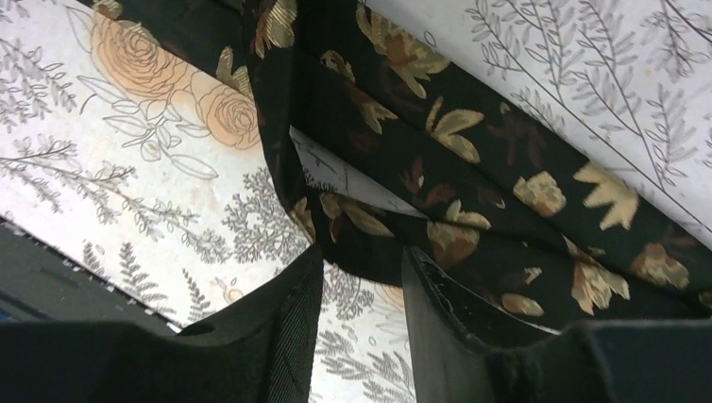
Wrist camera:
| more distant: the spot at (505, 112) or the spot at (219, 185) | the spot at (219, 185) |
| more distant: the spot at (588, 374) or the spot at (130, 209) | the spot at (130, 209) |
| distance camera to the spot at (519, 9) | 137 mm |
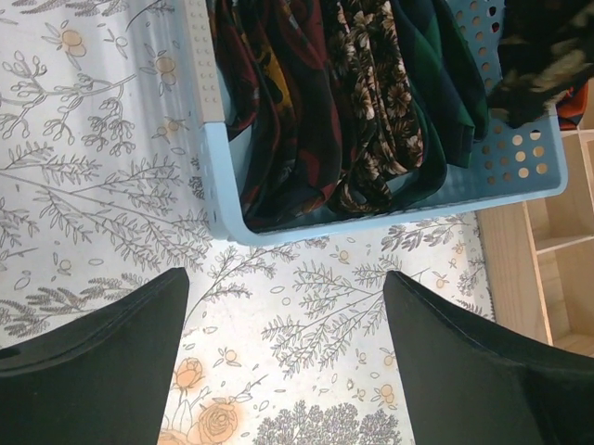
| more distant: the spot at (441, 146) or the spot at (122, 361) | the spot at (441, 146) |
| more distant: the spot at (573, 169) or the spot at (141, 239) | the spot at (573, 169) |
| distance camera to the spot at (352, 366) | 315 mm |
